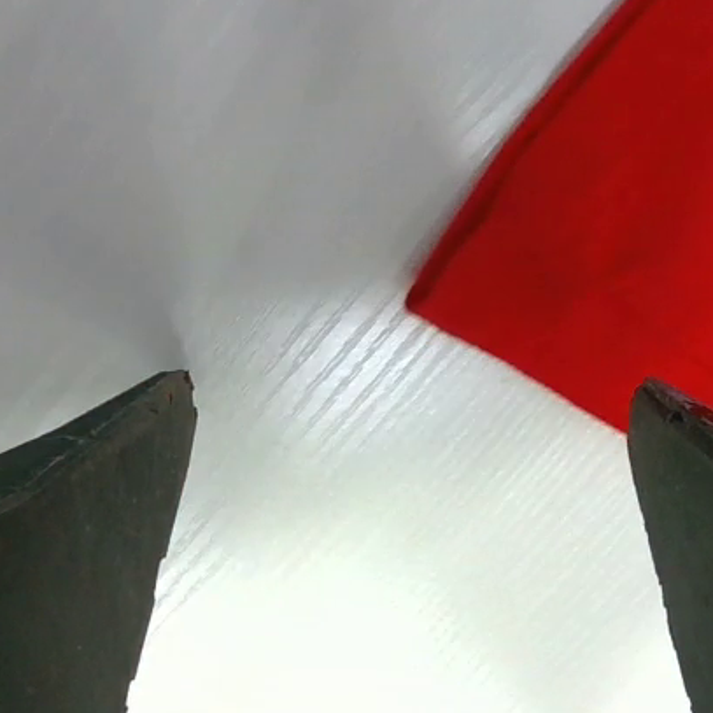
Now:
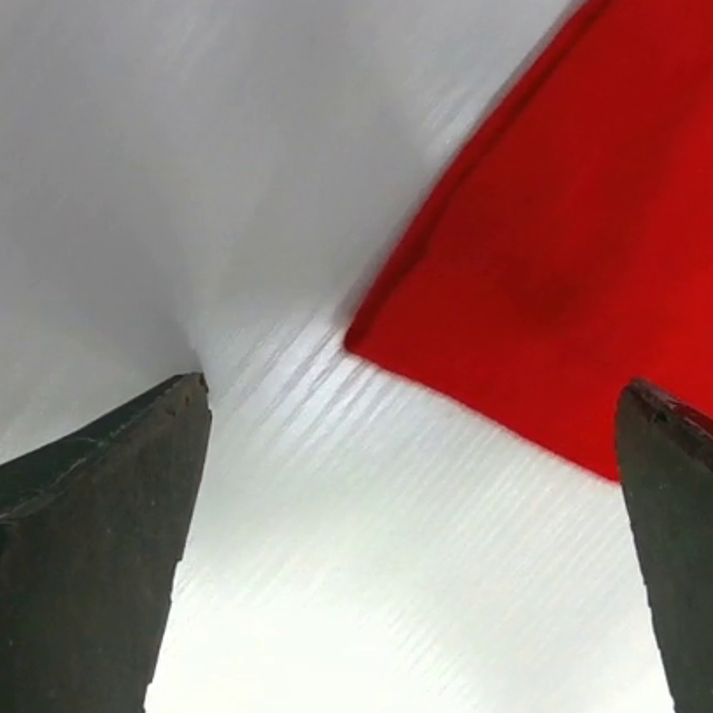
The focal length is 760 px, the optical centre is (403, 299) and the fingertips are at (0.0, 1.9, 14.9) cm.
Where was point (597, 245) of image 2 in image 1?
[650, 220]
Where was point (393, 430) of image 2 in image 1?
[449, 393]
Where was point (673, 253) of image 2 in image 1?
out of view
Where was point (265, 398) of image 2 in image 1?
[322, 360]
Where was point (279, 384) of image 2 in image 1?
[339, 343]
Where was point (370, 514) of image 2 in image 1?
[419, 482]
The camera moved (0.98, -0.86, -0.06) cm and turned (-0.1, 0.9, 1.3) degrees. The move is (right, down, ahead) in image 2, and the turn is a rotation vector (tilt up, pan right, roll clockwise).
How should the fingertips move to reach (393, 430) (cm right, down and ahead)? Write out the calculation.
In image 1: (449, 393)
Lens distortion: small
Without the rotation = (449, 393) rotated by (0.1, -0.9, -1.3) degrees = (439, 391)
Shift in x = 439 - 393 = 46 px
Pixels from centre = 439 - 403 = 36 px
Depth = (focal length * move right - pixels from centre * move ahead) / shift = (760 * 0.98 - 36 * (-0.06)) / 46 = (744.8 - (-2.16)) / 46 = 746.96 / 46 = 16.2 cm
Right of the camera = (x - centre x) * depth / focal length = (393 - 403) * 16.2 / 760 = -0.2 cm
Down from the camera = (y - centre y) * depth / focal length = (430 - 299) * 16.2 / 760 = 2.8 cm
Offset = (right, down, depth) - fingertips = (-0.2, 2.8, 16.2) - (0.0, 1.9, 14.9) = (-0.2, 0.9, 1.3) cm
Between the fingers? maybe
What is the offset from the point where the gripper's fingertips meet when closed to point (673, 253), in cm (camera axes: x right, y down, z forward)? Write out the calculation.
In image 1: out of view, so can't triangulate
Depth ≈ 16.7 cm
Right of the camera = (x - centre x) * depth / focal length = (673 - 403) * 16.7 / 760 = 5.9 cm
Down from the camera = (y - centre y) * depth / focal length = (253 - 299) * 16.7 / 760 = -1.0 cm
Offset = (right, down, depth) - fingertips = (5.9, -1.0, 16.7) - (0.0, 1.9, 14.9) = (5.9, -2.9, 1.8) cm
Between the fingers? no
